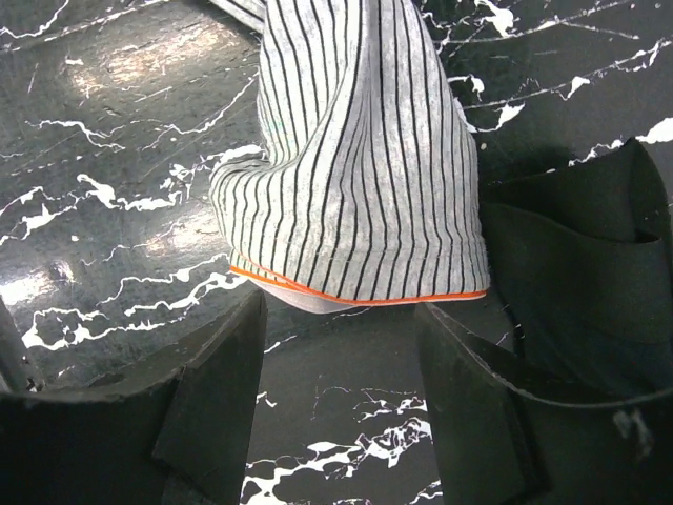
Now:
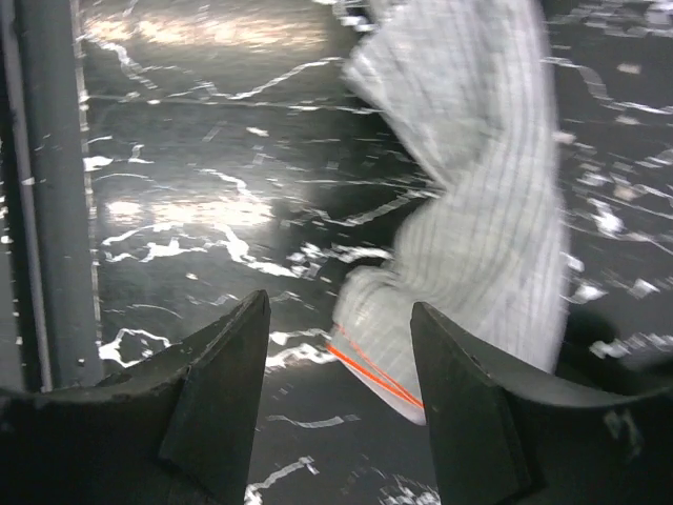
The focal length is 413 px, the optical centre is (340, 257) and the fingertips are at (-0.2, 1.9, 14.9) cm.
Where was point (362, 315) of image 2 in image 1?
[227, 212]
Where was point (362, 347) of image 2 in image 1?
[243, 250]
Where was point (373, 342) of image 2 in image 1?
[248, 238]
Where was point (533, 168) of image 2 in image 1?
out of view
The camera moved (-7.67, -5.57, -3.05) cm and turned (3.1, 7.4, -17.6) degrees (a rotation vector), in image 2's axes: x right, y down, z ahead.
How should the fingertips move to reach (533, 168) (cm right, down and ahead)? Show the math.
Match in image 1: out of view, so can't triangulate
Estimated depth: about 18.3 cm
Right of the camera = (x - centre x) * depth / focal length = (533 - 340) * 18.3 / 413 = 8.6 cm
Down from the camera = (y - centre y) * depth / focal length = (168 - 257) * 18.3 / 413 = -3.9 cm
Offset = (right, down, depth) - fingertips = (8.6, -3.9, 18.3) - (-0.2, 1.9, 14.9) = (8.8, -5.8, 3.4) cm
If I closed now, would that point be between the fingertips? no
